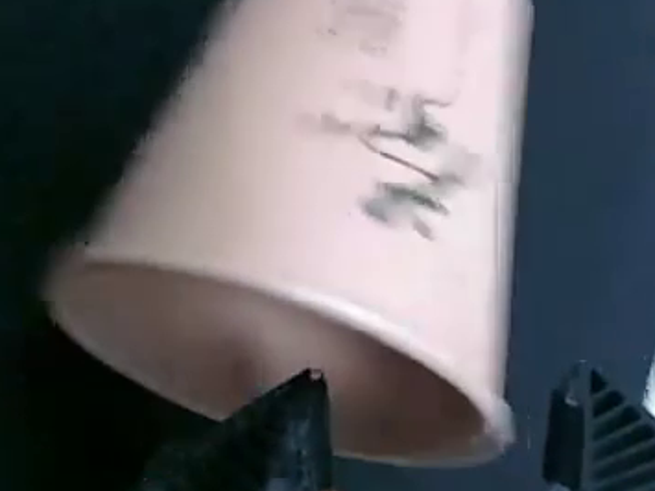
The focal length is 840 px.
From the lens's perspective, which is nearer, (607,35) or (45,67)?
(45,67)

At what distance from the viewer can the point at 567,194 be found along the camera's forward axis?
31.5cm

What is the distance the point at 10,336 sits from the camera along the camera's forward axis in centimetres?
14.2

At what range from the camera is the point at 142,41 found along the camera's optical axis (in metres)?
0.16

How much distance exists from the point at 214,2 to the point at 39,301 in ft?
0.23

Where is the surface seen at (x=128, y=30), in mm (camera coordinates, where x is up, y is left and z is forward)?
(38, 35, 156)

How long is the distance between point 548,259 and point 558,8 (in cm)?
9.0

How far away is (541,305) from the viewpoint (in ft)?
1.00

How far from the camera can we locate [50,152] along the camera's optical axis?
146 millimetres

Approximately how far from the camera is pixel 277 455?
0.11 m

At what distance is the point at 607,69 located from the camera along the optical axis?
0.34 m

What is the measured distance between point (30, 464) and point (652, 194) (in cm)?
33.1

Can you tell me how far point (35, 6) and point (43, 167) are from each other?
0.03m

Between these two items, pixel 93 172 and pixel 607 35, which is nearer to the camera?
pixel 93 172

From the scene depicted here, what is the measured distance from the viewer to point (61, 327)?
0.15 m

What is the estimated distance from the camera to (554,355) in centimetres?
31.8

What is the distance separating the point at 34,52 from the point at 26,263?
34mm

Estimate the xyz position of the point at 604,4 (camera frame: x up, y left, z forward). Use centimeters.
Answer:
(9.5, -10.9, 32.8)

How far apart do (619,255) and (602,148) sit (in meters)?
0.06

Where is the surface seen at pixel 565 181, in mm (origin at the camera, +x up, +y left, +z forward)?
(24, -90, 313)
